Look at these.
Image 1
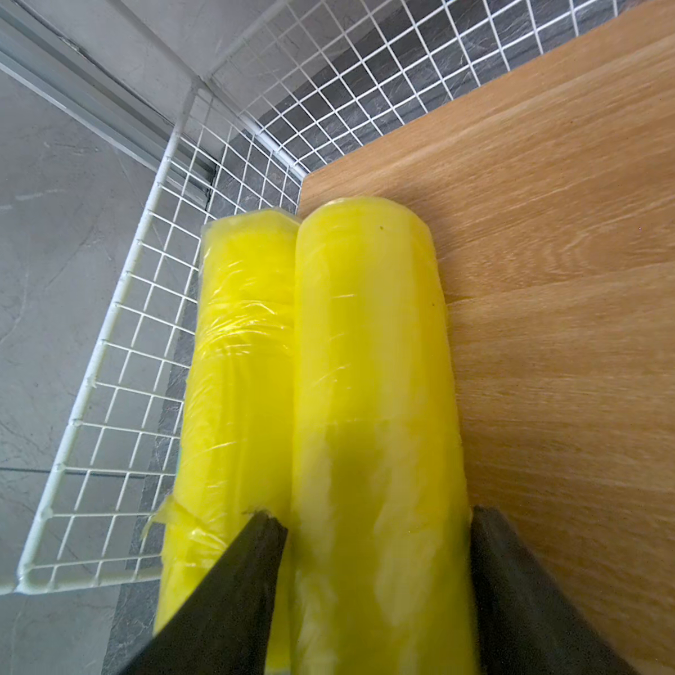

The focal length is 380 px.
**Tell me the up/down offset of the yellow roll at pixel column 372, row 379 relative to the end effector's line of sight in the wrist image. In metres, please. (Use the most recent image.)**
Up: 0.034 meters

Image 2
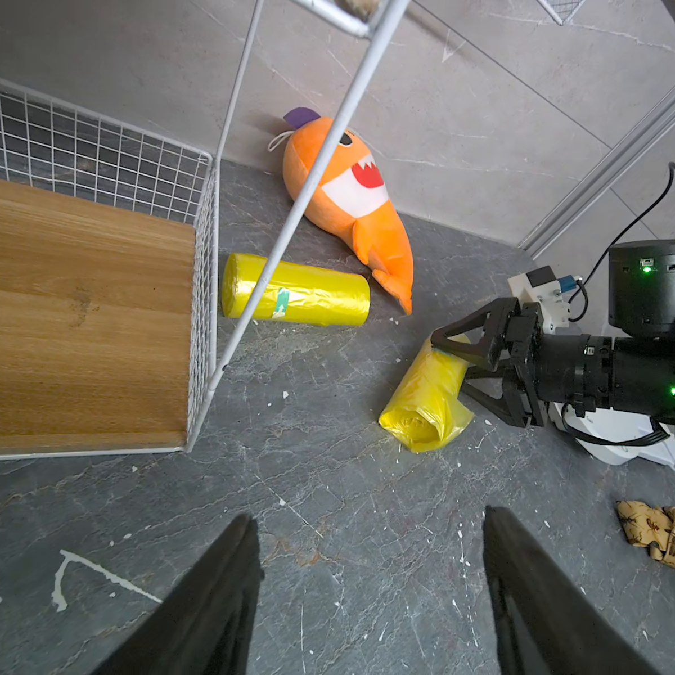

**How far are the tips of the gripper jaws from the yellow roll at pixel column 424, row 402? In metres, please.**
0.225 meters

